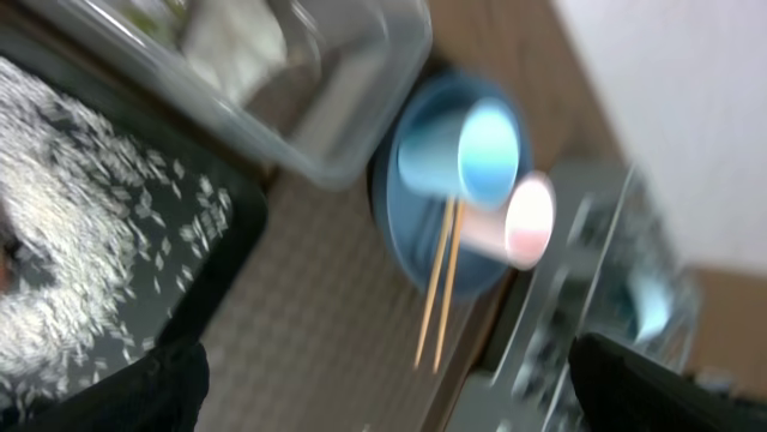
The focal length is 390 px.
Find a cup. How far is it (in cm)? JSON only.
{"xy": [507, 233], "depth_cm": 36.2}
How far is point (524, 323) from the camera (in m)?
0.455
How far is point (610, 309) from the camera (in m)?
0.564
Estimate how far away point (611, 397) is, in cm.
7.6
